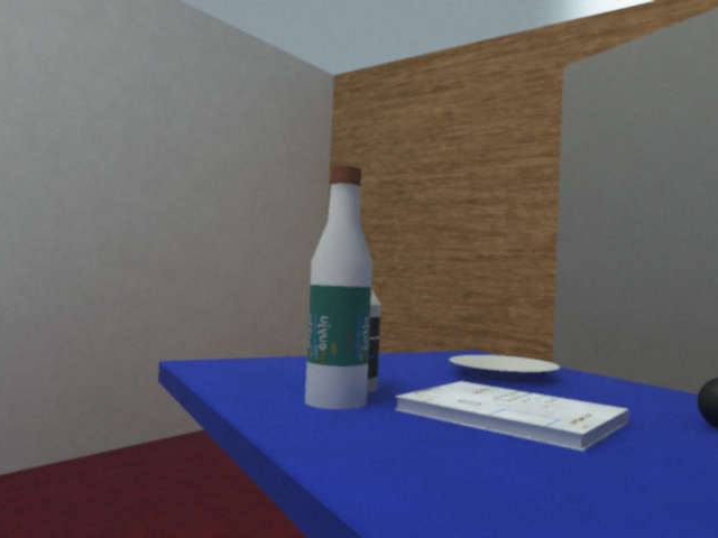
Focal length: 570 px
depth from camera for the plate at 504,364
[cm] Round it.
80

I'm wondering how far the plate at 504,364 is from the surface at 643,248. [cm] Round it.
39

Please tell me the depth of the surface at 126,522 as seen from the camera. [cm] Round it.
218

